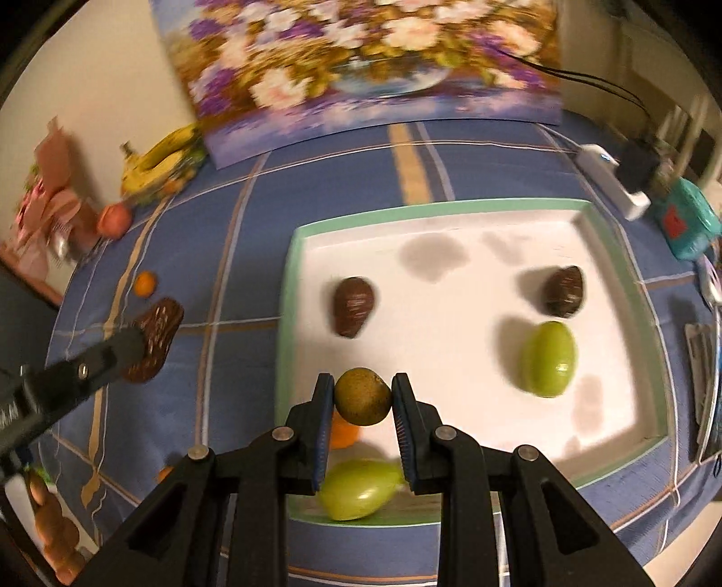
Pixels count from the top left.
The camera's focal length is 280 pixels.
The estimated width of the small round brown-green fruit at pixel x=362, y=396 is 26 mm.
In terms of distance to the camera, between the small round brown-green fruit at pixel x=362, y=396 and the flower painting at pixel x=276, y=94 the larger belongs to the flower painting.
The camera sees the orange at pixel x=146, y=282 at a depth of 275 mm.
